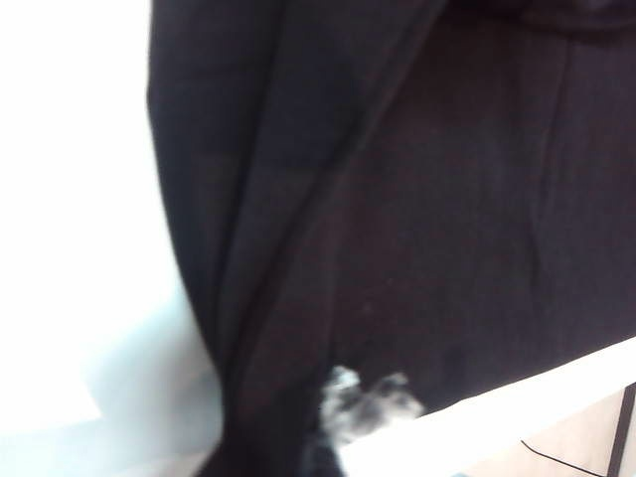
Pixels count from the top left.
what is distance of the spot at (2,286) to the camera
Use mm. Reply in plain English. In camera coordinates, the spot at (2,286) has a depth of 82 mm.
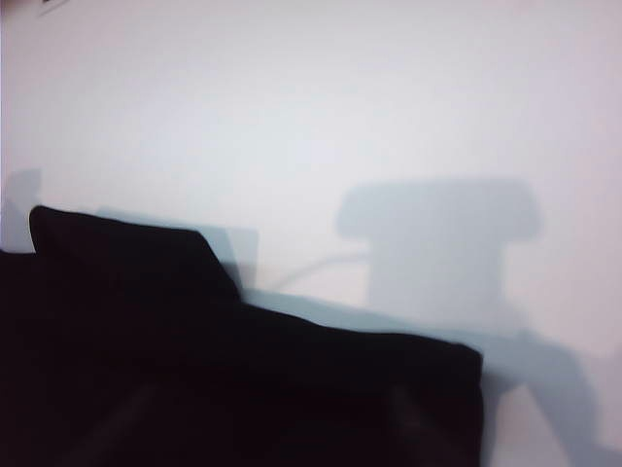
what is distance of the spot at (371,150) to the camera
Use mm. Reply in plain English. In camera coordinates, the spot at (371,150) has a depth of 230 mm.
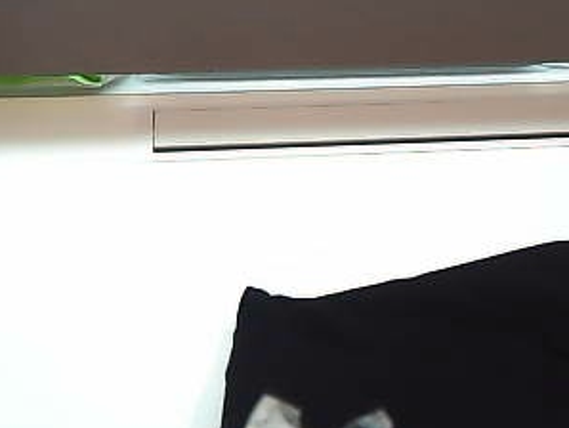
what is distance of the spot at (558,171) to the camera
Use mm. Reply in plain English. In camera coordinates, the spot at (558,171) has a depth of 627 mm.
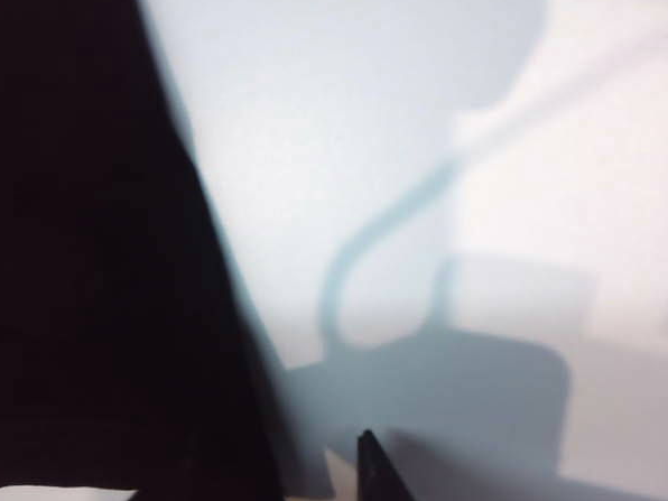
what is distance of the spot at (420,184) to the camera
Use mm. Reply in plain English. In camera coordinates, the spot at (420,184) has a depth of 96 mm.
